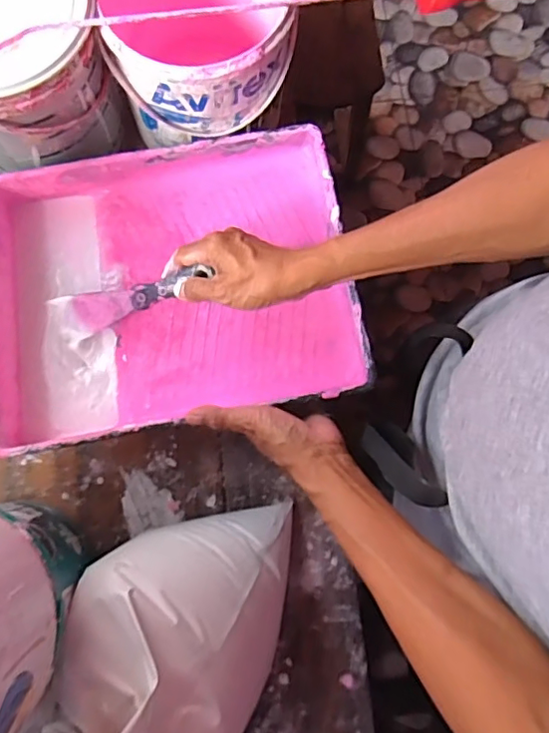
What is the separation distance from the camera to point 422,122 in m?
1.458

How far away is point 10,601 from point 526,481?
11.87 inches

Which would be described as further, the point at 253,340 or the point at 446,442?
the point at 253,340

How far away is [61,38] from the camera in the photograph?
16.98 inches

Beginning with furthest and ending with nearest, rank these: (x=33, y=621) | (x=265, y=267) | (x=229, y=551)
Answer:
(x=229, y=551) → (x=265, y=267) → (x=33, y=621)

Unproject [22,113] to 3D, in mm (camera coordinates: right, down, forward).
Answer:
(-225, -228, 458)

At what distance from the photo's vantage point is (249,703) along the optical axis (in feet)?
1.669

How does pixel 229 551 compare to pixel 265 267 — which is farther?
pixel 229 551

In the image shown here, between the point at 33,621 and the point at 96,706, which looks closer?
the point at 33,621

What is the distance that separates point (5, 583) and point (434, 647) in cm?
25.9

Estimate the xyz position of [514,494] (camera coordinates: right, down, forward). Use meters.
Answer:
(0.121, 0.060, 0.316)

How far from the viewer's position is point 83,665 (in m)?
0.461

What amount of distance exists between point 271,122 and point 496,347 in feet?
1.256

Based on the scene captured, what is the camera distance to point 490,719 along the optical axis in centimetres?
34.1

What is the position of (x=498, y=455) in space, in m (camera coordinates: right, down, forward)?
(0.121, 0.043, 0.337)

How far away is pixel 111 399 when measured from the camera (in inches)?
22.62

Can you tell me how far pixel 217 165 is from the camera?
57.4cm

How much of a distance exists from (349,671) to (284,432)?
0.853ft

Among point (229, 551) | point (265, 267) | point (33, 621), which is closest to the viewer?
point (33, 621)

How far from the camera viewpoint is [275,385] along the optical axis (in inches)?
21.83

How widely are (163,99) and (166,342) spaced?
0.235 m

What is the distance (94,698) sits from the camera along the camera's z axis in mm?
452

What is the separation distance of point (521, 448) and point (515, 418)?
1.9 centimetres
